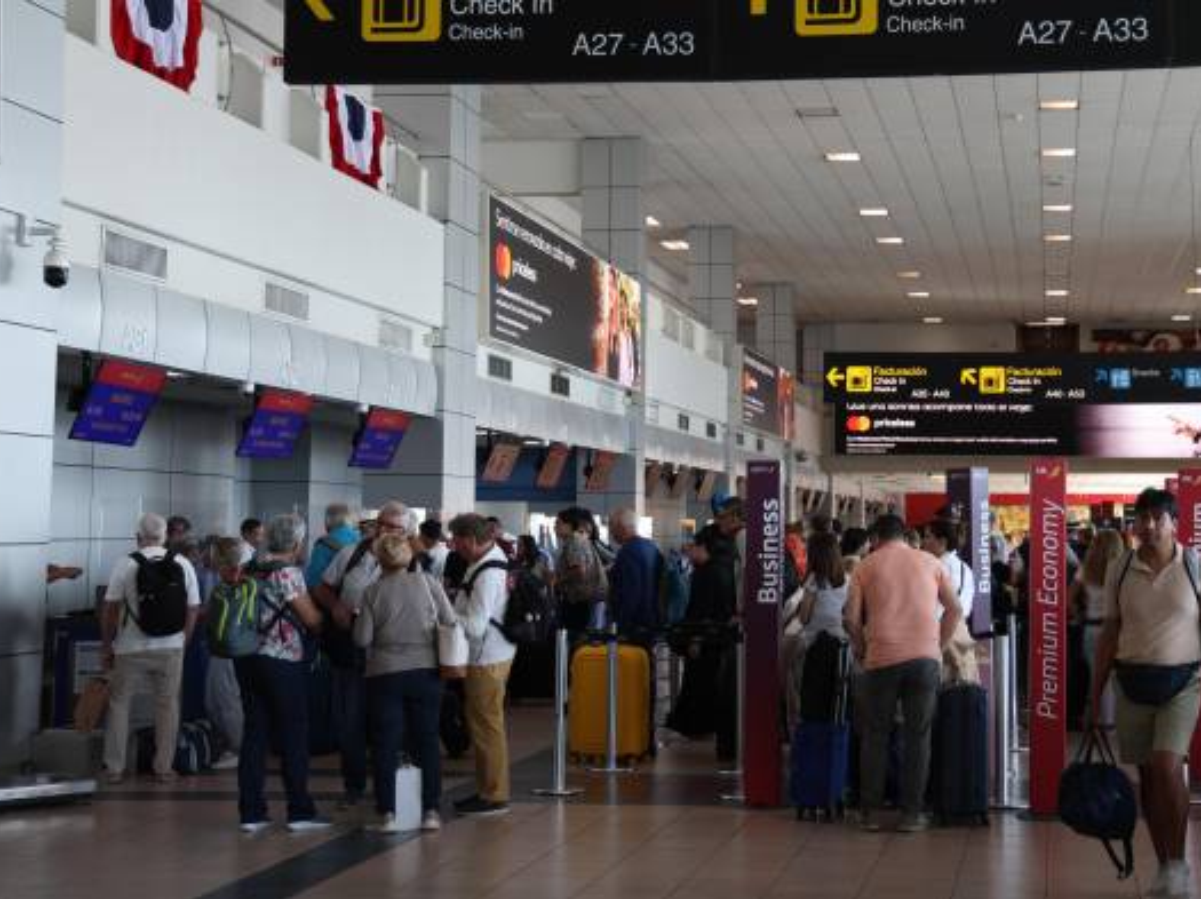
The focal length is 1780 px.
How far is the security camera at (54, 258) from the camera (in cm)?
965.6
